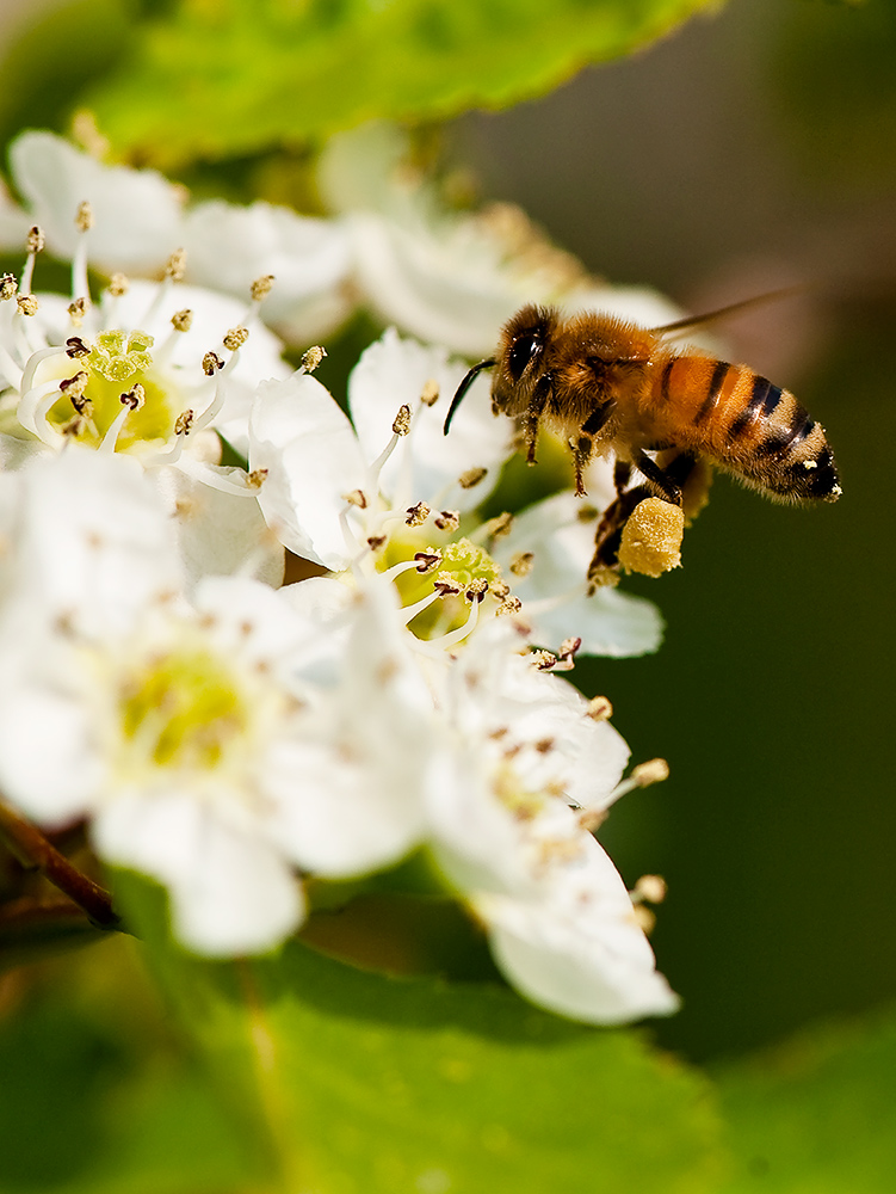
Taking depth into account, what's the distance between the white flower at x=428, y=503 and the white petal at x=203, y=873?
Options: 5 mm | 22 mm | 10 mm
22 mm
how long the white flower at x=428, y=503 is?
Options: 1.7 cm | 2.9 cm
1.7 cm
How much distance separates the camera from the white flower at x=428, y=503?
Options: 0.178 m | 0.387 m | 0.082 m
0.082 m
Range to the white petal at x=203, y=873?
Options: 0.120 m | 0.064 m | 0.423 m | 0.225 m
0.064 m
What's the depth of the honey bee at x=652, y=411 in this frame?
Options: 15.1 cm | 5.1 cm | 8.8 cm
8.8 cm
